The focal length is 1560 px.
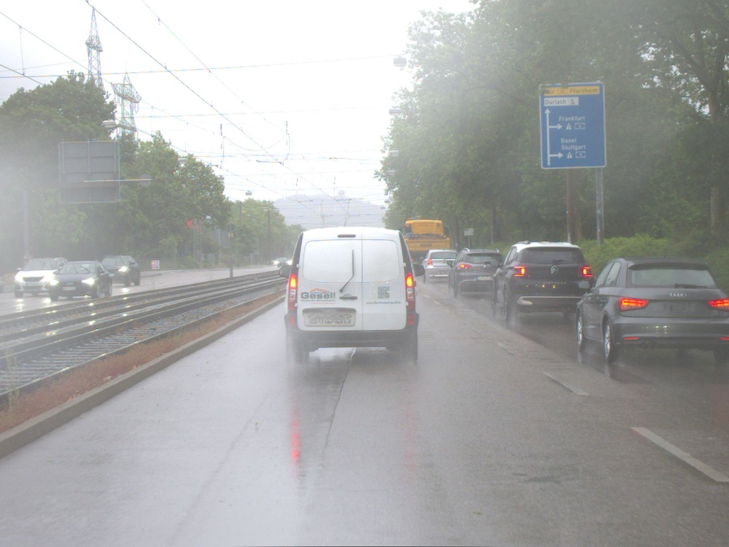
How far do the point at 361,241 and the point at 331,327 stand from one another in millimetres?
1126

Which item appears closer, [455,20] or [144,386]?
[144,386]

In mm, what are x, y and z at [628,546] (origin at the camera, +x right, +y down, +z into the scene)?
(1391, 1430, 8253)

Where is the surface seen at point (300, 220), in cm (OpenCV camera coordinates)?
(-80, -65, 1941)

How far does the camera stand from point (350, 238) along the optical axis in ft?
63.8

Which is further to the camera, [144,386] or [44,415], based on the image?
[144,386]

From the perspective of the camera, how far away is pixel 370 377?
19.4 m

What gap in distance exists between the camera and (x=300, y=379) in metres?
18.4

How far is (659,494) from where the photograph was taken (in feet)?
32.9

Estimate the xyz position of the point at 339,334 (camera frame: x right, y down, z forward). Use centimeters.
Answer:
(-31, 76, 1942)

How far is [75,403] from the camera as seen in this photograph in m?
15.9

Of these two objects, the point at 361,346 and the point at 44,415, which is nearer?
the point at 44,415

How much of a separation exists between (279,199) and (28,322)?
18155 mm

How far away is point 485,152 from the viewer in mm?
73947

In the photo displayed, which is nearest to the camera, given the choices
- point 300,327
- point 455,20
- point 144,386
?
point 144,386

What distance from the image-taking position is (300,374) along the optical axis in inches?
743

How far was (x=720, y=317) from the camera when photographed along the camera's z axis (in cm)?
1968

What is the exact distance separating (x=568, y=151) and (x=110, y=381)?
47.1 m

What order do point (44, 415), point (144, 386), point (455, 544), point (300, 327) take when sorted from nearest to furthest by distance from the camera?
point (455, 544), point (44, 415), point (144, 386), point (300, 327)

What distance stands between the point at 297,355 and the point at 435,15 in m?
57.1

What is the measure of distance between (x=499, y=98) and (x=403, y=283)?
5619 centimetres

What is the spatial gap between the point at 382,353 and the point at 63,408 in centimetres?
556

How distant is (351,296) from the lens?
19.4 metres
